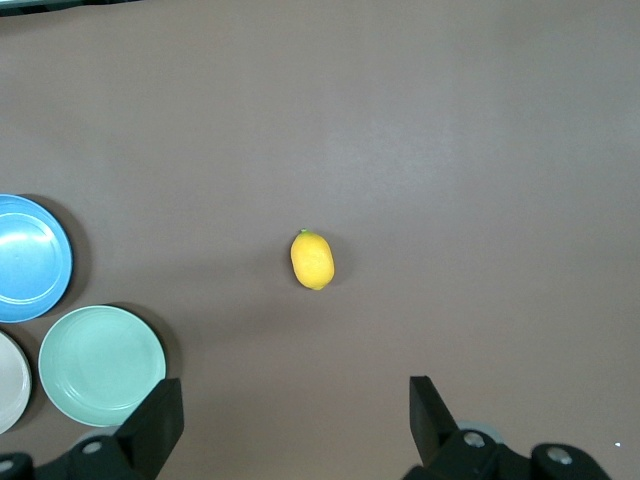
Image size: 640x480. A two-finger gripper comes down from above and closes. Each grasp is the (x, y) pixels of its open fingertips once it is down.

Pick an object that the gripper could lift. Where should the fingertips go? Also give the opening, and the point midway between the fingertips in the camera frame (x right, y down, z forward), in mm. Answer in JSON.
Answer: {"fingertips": [[286, 265], [338, 253]], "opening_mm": 77, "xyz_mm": [-14, 26, 569]}

